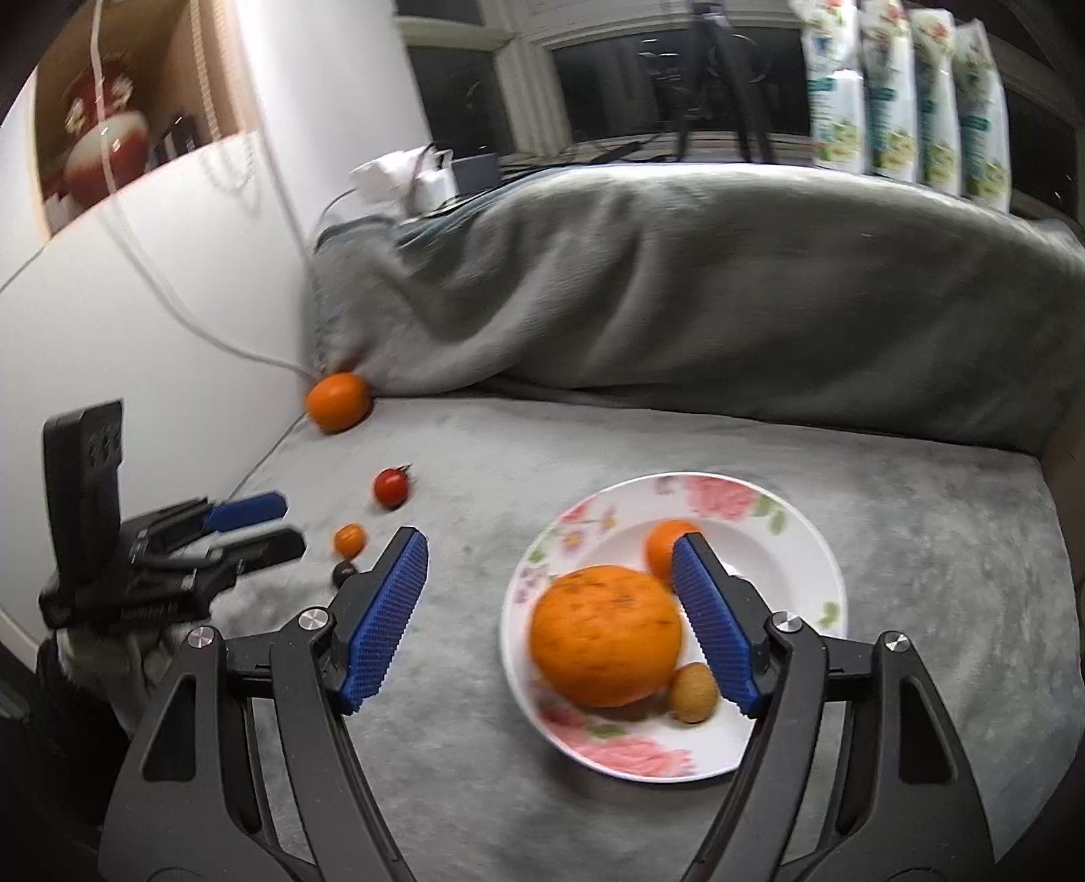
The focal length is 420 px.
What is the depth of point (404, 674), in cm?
21.1
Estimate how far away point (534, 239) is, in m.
0.313
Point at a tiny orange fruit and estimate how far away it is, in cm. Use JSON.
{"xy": [350, 540], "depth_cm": 29.5}
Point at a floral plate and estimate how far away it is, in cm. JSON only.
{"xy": [801, 543], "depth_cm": 19.5}
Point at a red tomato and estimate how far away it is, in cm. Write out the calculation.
Location: (392, 487)
Edges: (389, 467), (391, 511)
Span in the image = sqrt((391 - 389)**2 + (511 - 467)**2) = 44 px
Actual span ~ 3.6 cm
Depth = focal length * actual span / span in the image = 420 * 3.6 / 44 = 34.4 cm
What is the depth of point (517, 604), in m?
0.213
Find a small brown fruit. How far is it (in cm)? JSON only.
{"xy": [694, 693], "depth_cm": 15.3}
